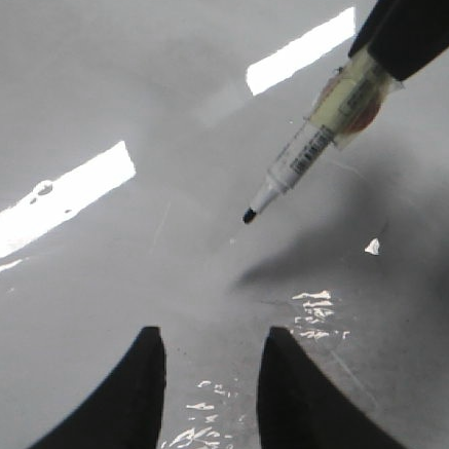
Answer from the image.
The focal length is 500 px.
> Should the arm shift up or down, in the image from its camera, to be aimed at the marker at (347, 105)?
up
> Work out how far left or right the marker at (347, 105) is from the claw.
right by 0.060 m
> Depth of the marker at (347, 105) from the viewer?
0.218 m
